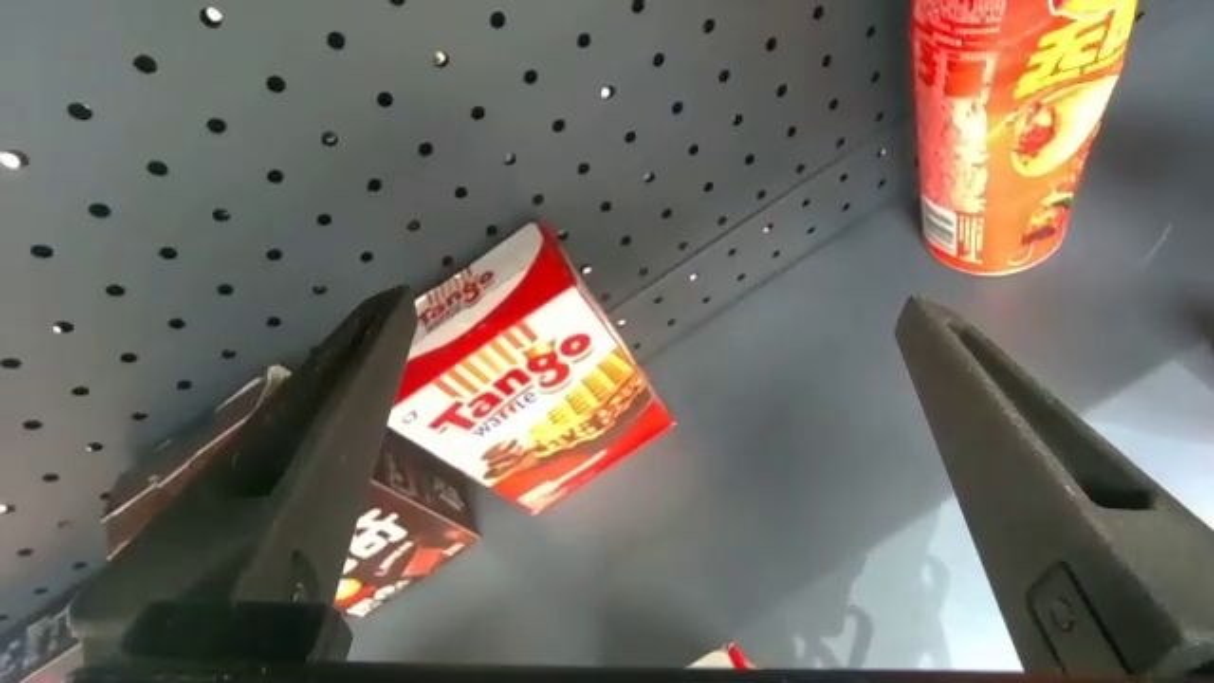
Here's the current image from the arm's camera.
How wide does the red-and-white wafer box at (528, 405) measure?
It's about 9.8 centimetres across.
What's the camera's distance to the red-and-white wafer box at (528, 405)?
28.9 centimetres.
